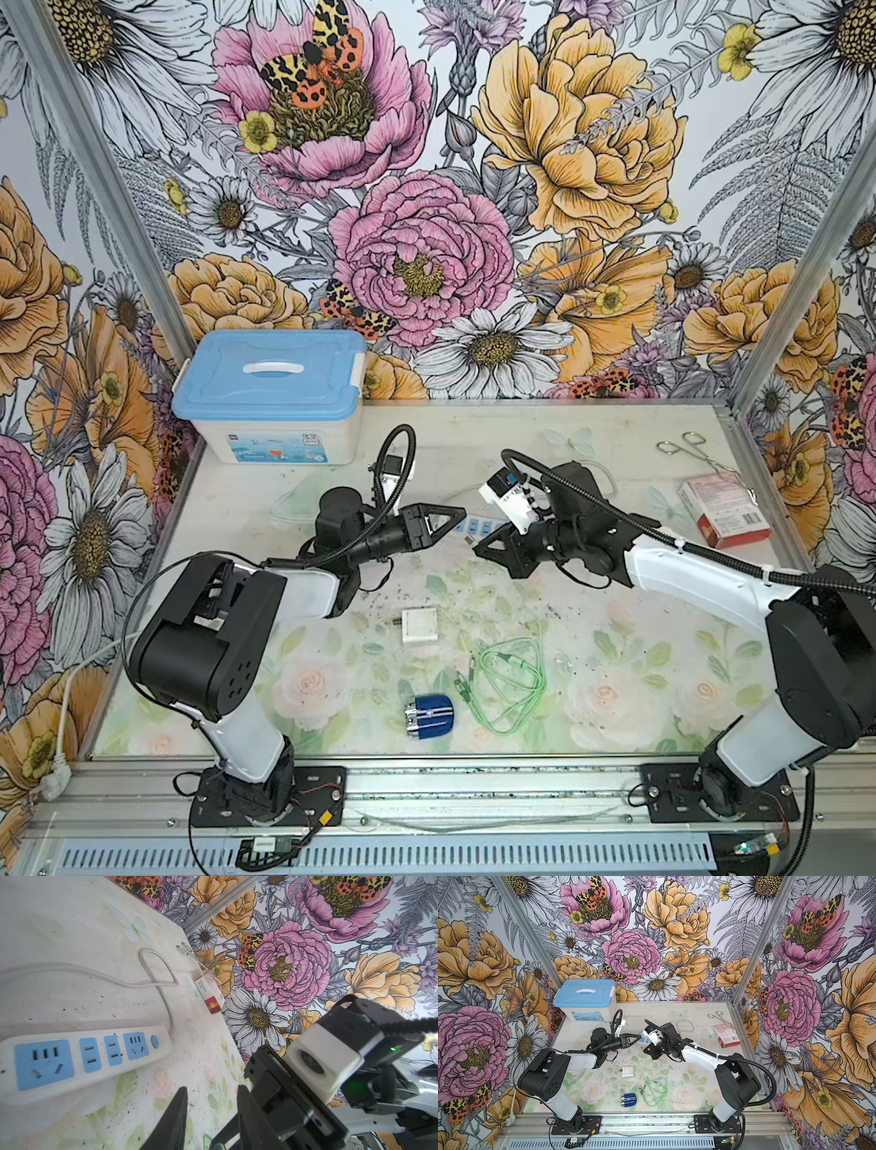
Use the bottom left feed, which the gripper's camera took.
Seen from the wrist camera, the white power strip at (83, 1056) is offset from the fingertips by 13.4 centimeters left.
By my estimate, the white power strip at (83, 1056) is 15.7 centimeters from the camera.
